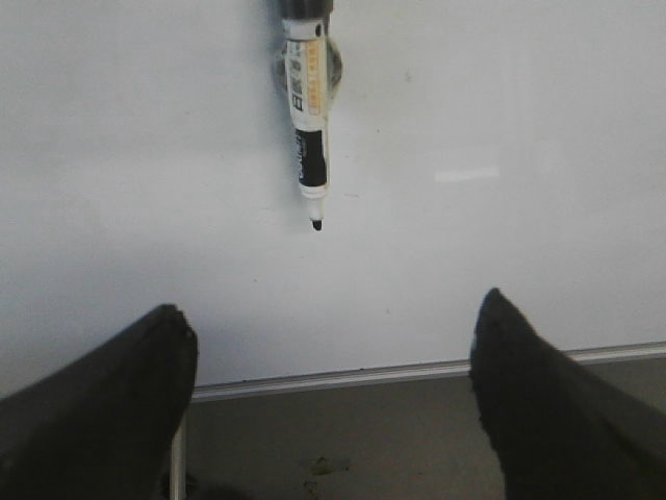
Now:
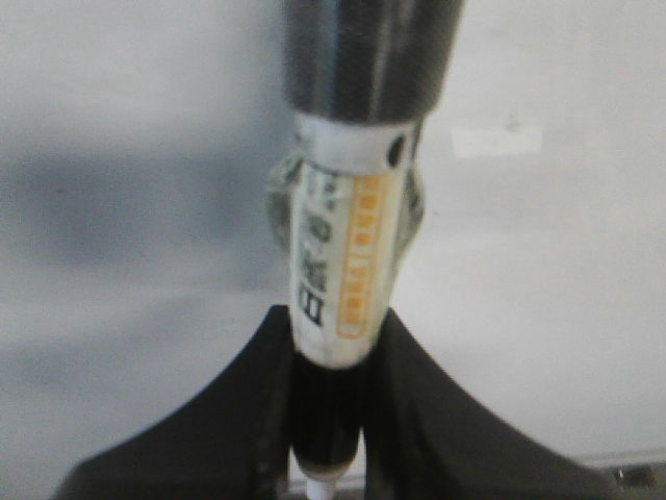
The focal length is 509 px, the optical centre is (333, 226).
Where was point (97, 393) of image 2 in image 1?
[177, 261]
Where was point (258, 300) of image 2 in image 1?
[279, 187]
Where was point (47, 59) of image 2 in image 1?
[193, 41]
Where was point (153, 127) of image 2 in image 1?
[235, 75]
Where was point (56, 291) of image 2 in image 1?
[170, 176]
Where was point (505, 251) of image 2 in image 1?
[414, 154]
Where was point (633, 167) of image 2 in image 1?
[470, 101]
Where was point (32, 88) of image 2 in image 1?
[184, 54]
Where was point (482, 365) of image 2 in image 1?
[415, 245]
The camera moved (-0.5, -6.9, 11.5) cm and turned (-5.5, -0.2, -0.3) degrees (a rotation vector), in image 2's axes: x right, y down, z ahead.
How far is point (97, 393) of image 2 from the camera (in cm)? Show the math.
Match in image 1: (177, 261)
Lens distortion: small
Without the rotation = (177, 261) rotated by (5.5, 0.2, 0.3) degrees = (179, 211)
Parallax in y = 211 - 393 = -182 px
Pixels from centre = 211 - 226 = -15 px
Depth = (focal length * move down - pixels from centre * move ahead) / parallax = (509 * (-6.9) - (-15) * 11.5) / (-182) = (-3512.1 - (-172.5)) / (-182) = -3339.6 / (-182) = 18.3 cm
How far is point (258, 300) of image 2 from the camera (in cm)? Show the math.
Match in image 1: (279, 187)
Lens distortion: small
Without the rotation = (279, 187) rotated by (5.5, 0.2, 0.3) degrees = (280, 137)
Parallax in y = 137 - 300 = -163 px
Pixels from centre = 137 - 226 = -89 px
Depth = (focal length * move down - pixels from centre * move ahead) / parallax = (509 * (-6.9) - (-89) * 11.5) / (-163) = (-3512.1 - (-1023.5)) / (-163) = -2488.6 / (-163) = 15.3 cm
